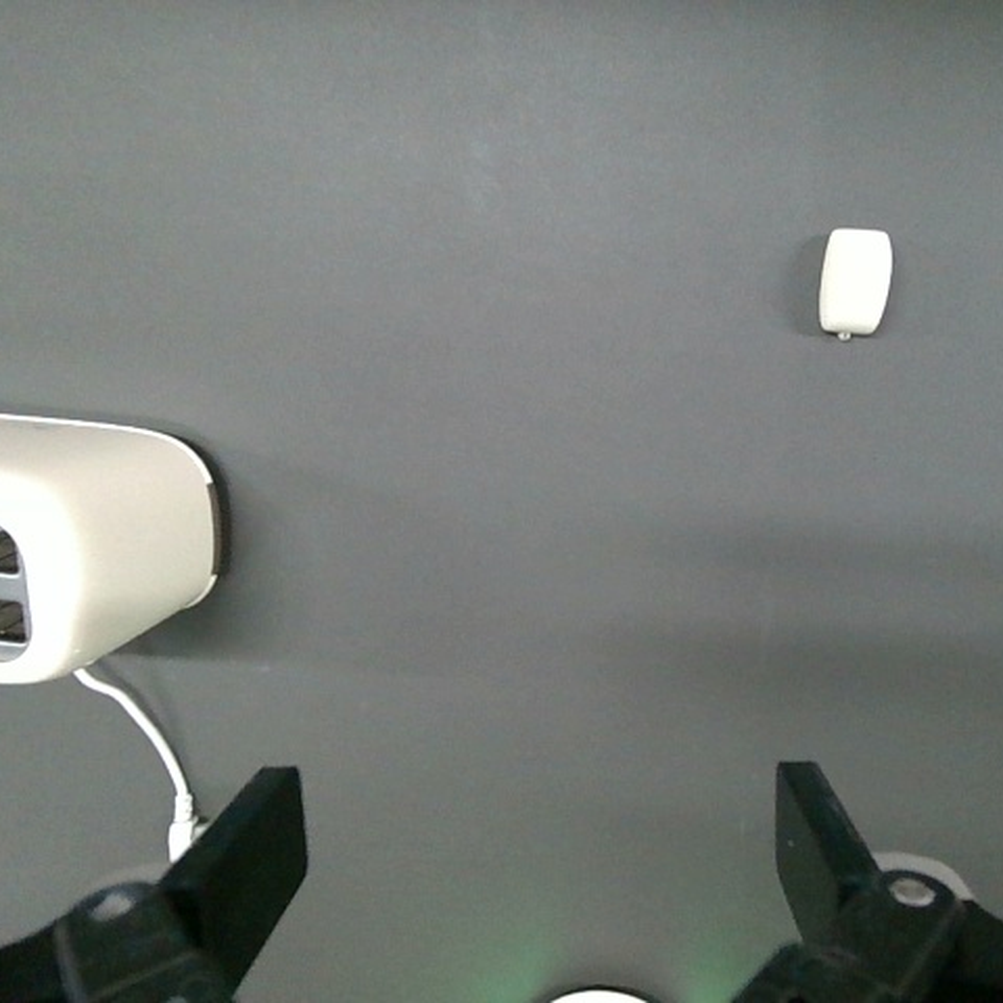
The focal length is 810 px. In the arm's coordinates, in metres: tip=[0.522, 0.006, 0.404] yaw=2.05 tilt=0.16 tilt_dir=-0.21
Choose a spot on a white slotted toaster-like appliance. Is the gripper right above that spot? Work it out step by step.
White slotted toaster-like appliance: pixel (57, 550)
Where the gripper would land: (639, 475)
Gap right in the image: about -0.309 m
Gap up in the image: about -0.013 m
Image right, in the arm's axes = (cos(yaw), sin(yaw)) = (cos(2.05), sin(2.05)) = (-0.461, 0.887)
Image up, in the arm's axes = (-sin(yaw), cos(yaw)) = (-0.887, -0.461)
Move = gap right * image right + gap up * image up = -0.309 * (-0.461, 0.887) + (-0.013) * (-0.887, -0.461) = (0.154, -0.268) m
Target = tip + move = (0.522, 0.006) + (0.154, -0.268) = (0.676, -0.262) m
Length of the move = sqrt(0.154^2 + (-0.268)^2) = 0.309 m
Lined up (within 0.02 m)? 0.309 >= 0.02, so no
